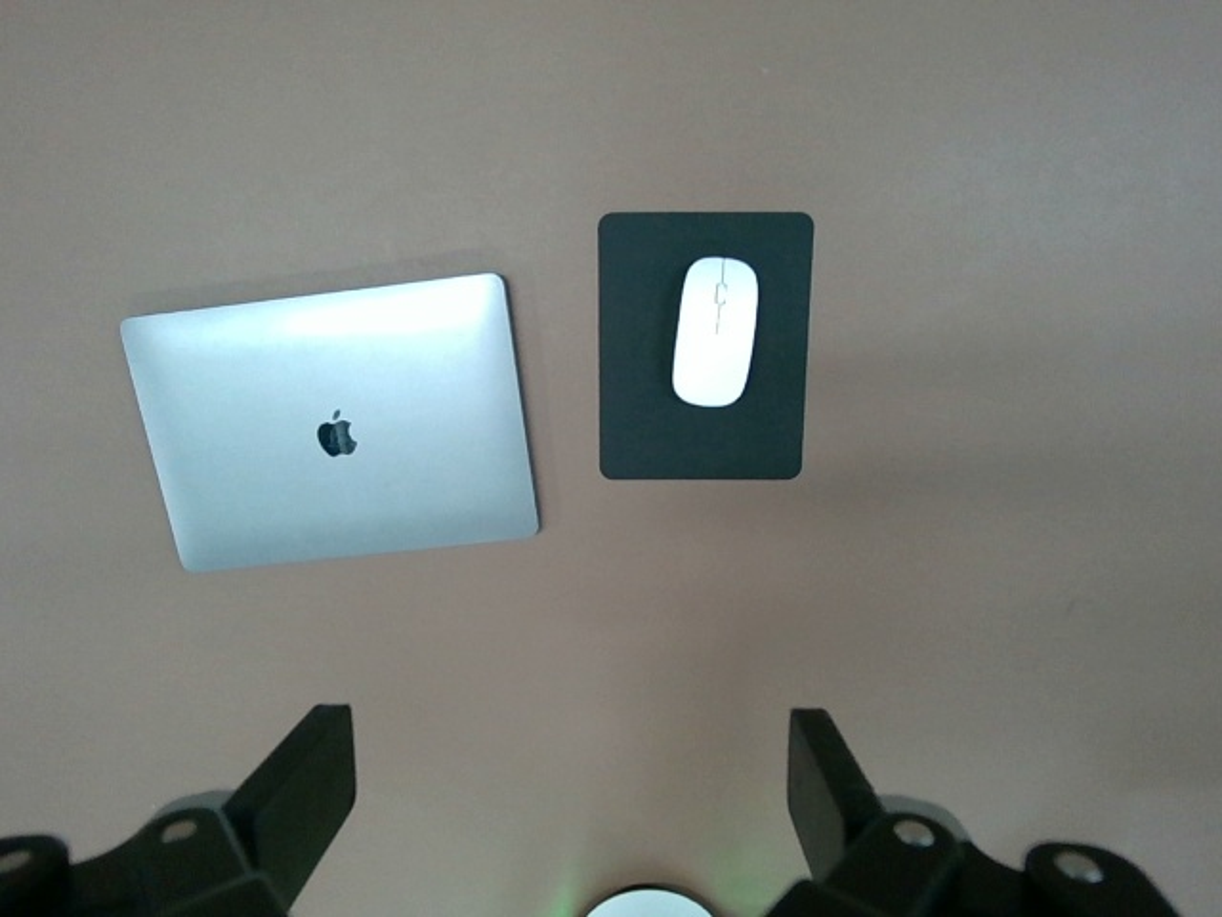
Pulling the silver laptop to centre it in the picture: is the trailing edge its right or left side?
Left.

For a person facing the camera, which one is on their right, the white mouse or the silver laptop?
The silver laptop.

Is it a mistake to think the silver laptop is smaller in real life than the white mouse?
Yes.

